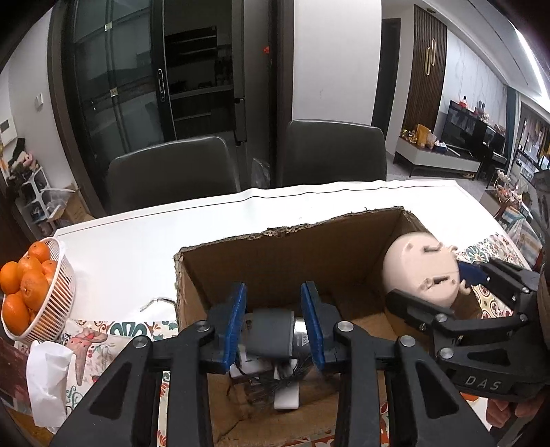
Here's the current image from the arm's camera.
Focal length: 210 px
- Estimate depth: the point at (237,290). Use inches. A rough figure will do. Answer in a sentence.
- The distance from the camera to the point at (237,290) is 4 in.
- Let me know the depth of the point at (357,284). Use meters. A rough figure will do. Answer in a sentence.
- The point at (357,284) sits 0.29 m from the camera.
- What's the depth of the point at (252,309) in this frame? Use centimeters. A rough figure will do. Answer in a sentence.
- The point at (252,309) lies at roughly 25 cm from the camera.
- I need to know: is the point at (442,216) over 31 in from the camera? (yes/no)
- No.
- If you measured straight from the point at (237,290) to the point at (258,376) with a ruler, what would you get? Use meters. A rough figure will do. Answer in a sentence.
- The point at (237,290) and the point at (258,376) are 0.15 m apart.
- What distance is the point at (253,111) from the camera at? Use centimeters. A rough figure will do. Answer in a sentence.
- In this image, the depth of the point at (253,111) is roughly 126 cm.
